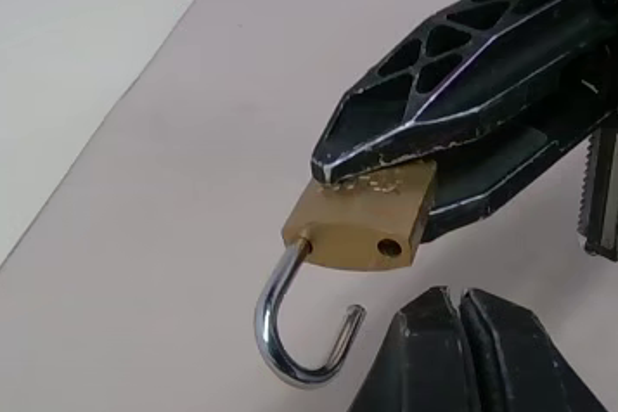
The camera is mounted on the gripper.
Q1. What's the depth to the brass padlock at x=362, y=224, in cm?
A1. approx. 12 centimeters

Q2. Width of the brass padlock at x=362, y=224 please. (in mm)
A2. approx. 17 millimeters

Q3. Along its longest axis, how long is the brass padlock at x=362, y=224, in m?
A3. approx. 0.03 meters

